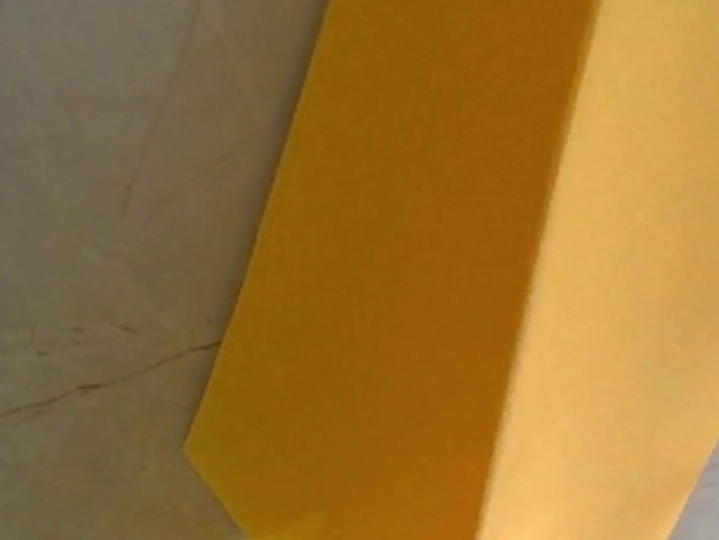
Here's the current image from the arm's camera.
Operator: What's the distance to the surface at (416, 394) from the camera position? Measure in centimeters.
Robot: 7.8 centimeters
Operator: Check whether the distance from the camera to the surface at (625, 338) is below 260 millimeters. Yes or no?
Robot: yes
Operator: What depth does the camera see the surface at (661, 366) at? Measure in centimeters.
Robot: 11.7 centimeters
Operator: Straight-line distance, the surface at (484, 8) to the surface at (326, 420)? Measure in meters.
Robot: 0.037 meters
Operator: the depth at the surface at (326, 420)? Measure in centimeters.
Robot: 8.2 centimeters
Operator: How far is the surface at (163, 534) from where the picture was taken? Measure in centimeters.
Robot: 9.5 centimeters
